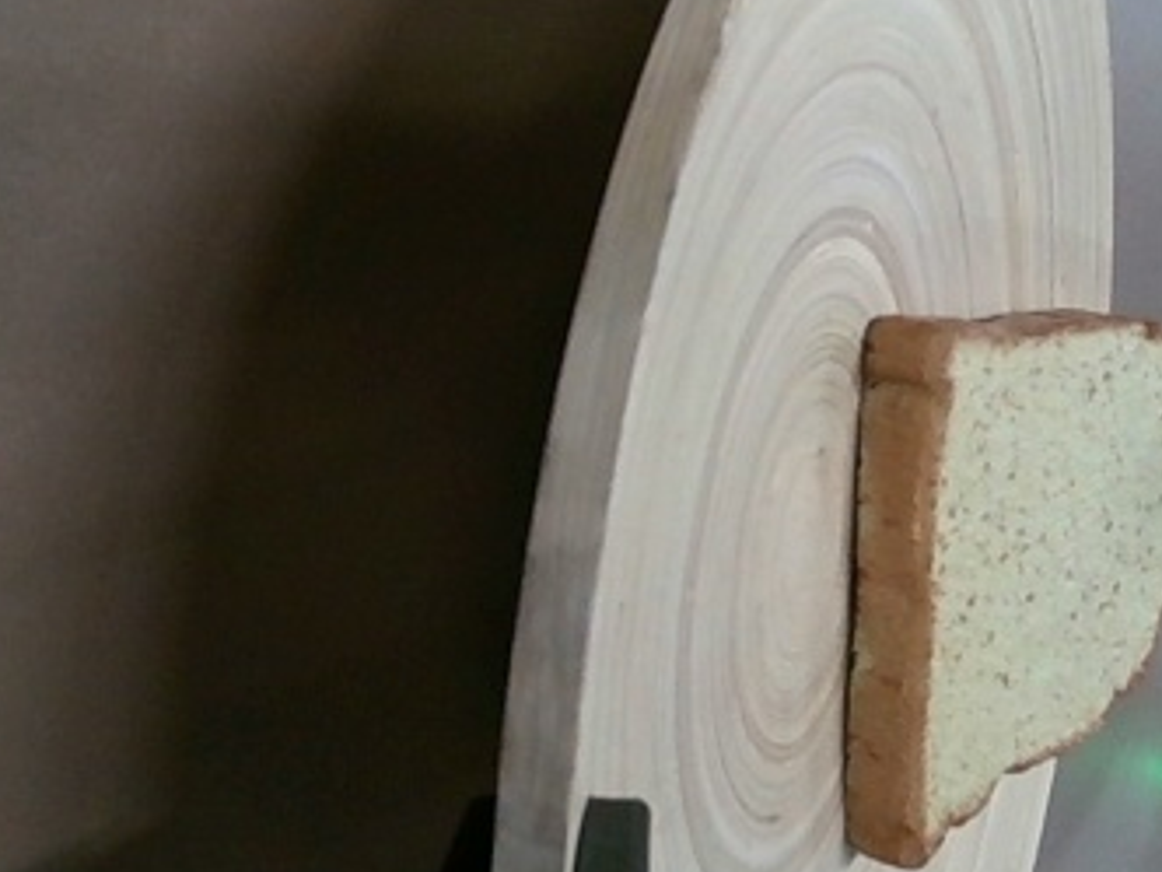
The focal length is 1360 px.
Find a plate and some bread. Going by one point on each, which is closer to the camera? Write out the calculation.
Plate: at (904, 40), depth ≈ 24.4 cm
Bread: at (1048, 558), depth ≈ 30.9 cm
Depths: 24.4 < 30.9
Closer: plate
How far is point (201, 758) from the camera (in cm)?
16.0
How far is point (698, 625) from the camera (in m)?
0.22
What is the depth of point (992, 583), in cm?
28.8
